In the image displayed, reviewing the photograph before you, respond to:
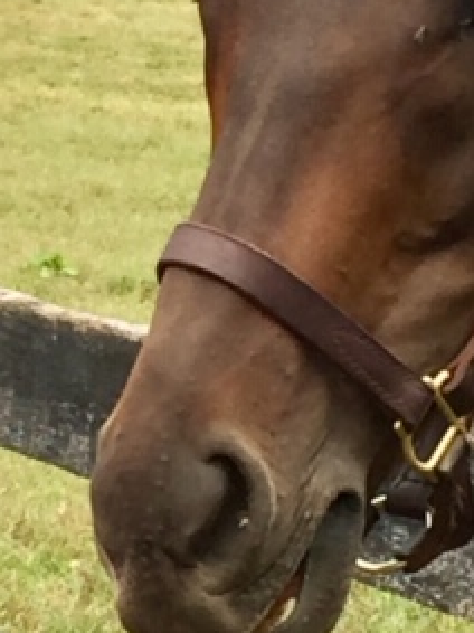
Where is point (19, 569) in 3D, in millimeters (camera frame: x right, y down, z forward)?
(-612, 708, 5283)

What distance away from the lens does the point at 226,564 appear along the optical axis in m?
1.80

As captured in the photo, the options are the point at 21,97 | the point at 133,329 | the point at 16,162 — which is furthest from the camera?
the point at 21,97

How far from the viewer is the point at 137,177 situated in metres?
11.7

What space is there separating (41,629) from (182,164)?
7528 mm

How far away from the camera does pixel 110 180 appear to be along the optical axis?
11581 millimetres

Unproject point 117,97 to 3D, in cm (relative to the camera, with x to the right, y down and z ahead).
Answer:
(-98, -179, 1518)

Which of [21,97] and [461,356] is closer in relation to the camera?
[461,356]

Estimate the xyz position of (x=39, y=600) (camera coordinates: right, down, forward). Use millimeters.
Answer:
(-530, 758, 5041)

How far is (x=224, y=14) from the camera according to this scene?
6.75 feet

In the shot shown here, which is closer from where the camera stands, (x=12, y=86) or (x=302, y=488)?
(x=302, y=488)

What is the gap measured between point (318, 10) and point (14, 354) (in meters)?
1.07

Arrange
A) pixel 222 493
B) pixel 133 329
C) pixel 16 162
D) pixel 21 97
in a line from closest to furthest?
1. pixel 222 493
2. pixel 133 329
3. pixel 16 162
4. pixel 21 97

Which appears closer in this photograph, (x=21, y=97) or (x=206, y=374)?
(x=206, y=374)

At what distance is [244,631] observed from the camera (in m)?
1.84

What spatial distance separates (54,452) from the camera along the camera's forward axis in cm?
281

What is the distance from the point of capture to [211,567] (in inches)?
71.1

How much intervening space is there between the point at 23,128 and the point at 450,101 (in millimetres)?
11862

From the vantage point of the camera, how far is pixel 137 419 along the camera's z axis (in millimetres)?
1804

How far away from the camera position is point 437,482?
2013 mm

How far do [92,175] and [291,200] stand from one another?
32.7 ft

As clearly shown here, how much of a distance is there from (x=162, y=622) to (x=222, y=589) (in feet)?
0.23

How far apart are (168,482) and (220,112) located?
1.61ft
